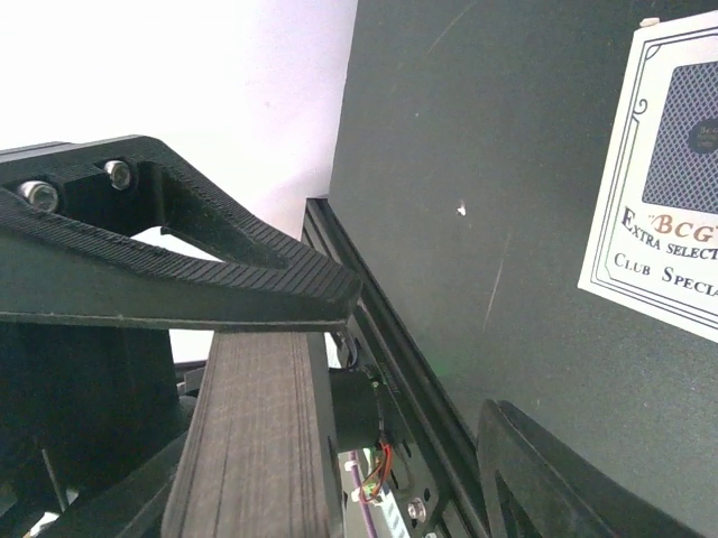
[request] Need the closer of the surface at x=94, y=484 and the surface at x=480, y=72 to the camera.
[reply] surface at x=94, y=484
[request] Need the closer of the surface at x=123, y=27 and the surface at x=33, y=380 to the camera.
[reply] surface at x=33, y=380
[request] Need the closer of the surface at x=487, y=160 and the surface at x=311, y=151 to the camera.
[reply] surface at x=487, y=160
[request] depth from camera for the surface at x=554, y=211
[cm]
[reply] 19.9
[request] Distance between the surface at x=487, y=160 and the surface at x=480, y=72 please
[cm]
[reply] 5.1
